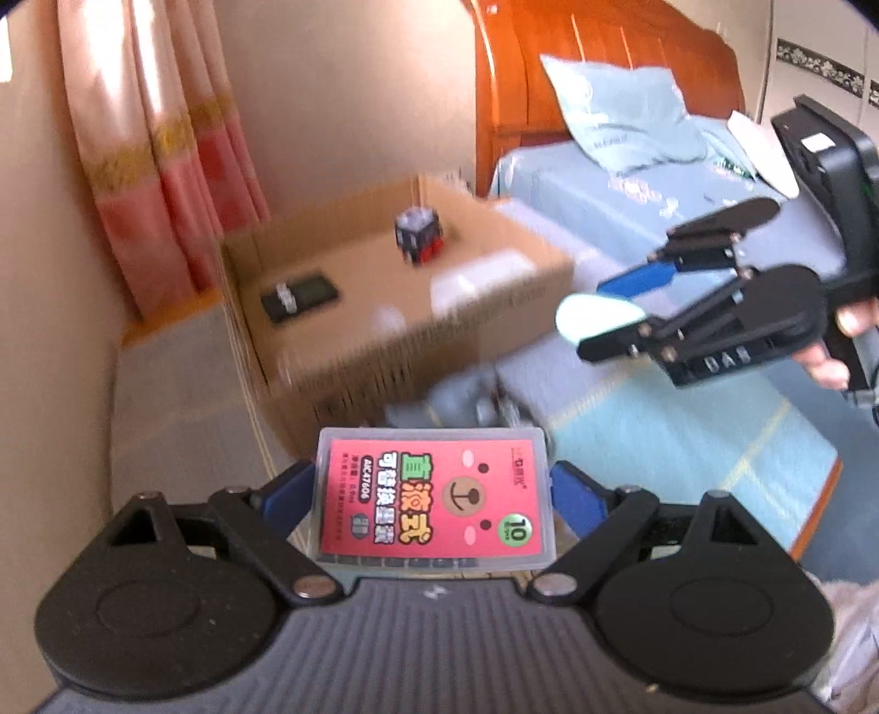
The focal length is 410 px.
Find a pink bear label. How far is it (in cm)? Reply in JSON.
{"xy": [434, 495], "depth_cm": 13.7}
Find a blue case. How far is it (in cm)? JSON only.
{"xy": [599, 319], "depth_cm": 21.9}
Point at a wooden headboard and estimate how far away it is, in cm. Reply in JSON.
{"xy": [601, 35], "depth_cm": 94.2}
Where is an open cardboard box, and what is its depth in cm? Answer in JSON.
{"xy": [308, 352], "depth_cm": 32.3}
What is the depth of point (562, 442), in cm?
27.6
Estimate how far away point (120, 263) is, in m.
0.42
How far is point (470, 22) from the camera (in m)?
0.89
